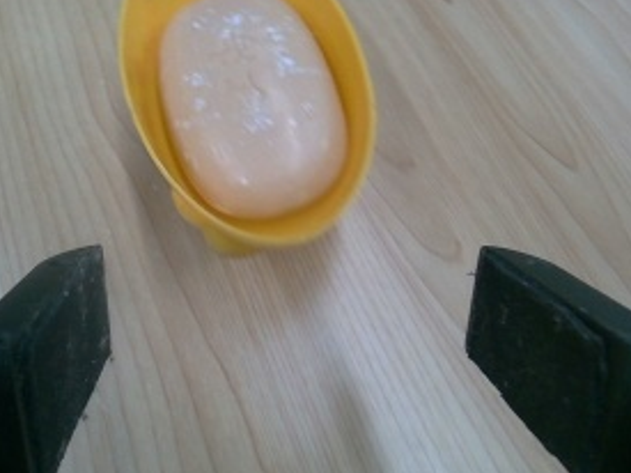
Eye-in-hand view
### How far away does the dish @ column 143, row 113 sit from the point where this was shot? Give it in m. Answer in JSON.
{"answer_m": 0.155}

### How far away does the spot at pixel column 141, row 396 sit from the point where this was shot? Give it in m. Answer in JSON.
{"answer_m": 0.168}

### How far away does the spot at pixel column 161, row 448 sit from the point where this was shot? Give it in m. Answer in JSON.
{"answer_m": 0.162}

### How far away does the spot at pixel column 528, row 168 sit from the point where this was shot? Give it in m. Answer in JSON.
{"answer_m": 0.217}

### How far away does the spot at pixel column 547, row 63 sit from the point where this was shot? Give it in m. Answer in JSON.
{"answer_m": 0.239}

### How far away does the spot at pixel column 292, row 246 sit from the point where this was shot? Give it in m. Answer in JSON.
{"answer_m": 0.194}

